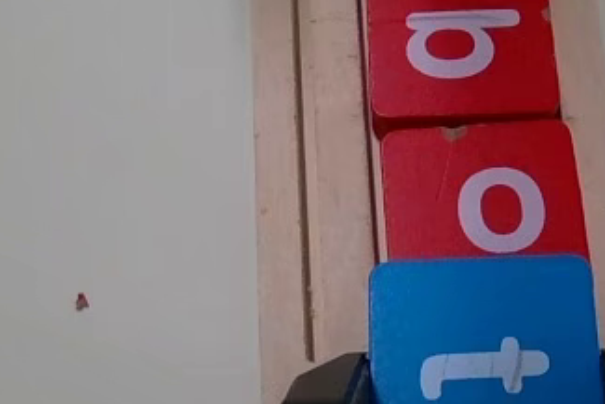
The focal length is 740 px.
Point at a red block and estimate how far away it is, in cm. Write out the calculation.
Location: (460, 32)
Edge pixels: (368, 49), (550, 28)
Span in pixels = sqrt((550 - 368)^2 + (49 - 28)^2) = 183 px
Actual span ≈ 2.7 cm
Distance from the camera = focal length * actual span / span in pixels = 740 * 2.7 / 183 = 10.9 cm
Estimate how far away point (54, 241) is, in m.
0.113
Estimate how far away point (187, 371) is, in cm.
10.8
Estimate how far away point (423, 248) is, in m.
0.101
